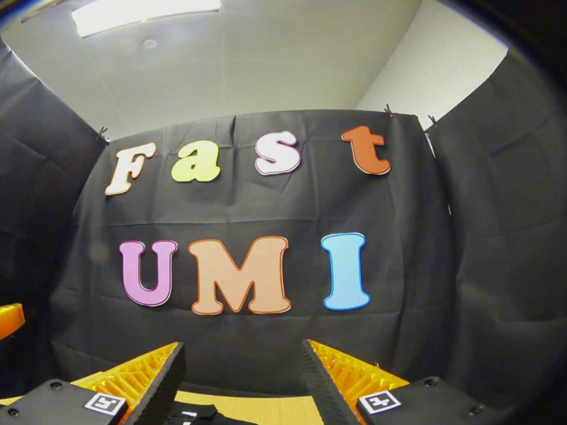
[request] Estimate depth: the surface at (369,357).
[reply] Approximately 66.4 cm.
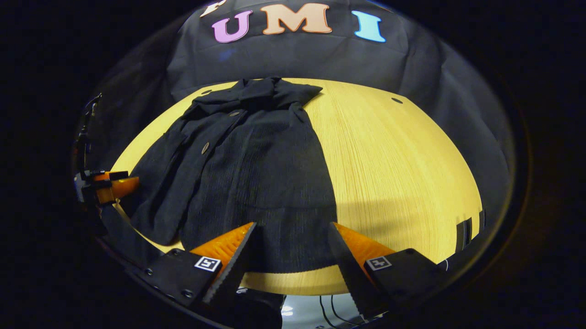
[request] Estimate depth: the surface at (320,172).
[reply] Approximately 20.2 cm.
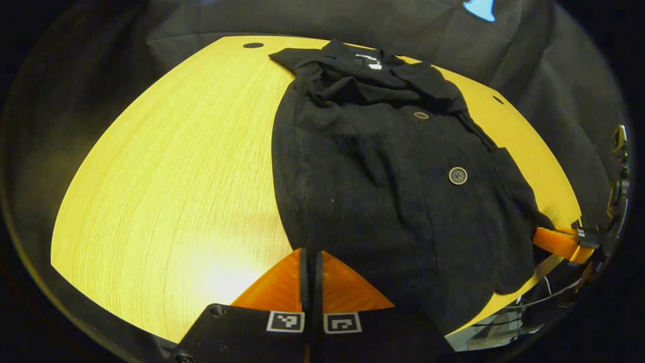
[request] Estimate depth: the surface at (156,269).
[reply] Approximately 10.8 cm.
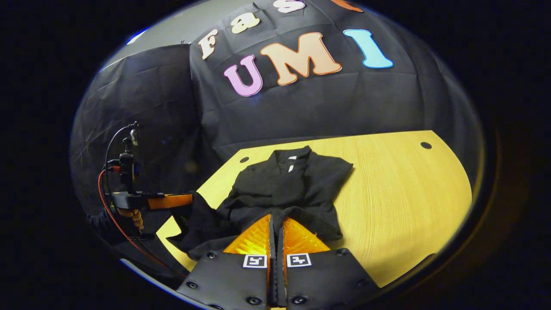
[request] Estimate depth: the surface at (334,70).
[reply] Approximately 47.9 cm.
